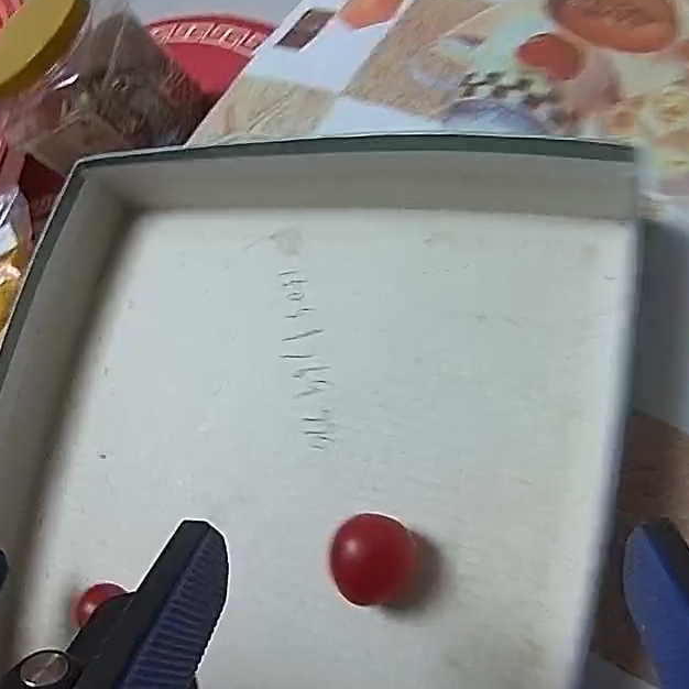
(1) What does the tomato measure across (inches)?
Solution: around 0.9 inches
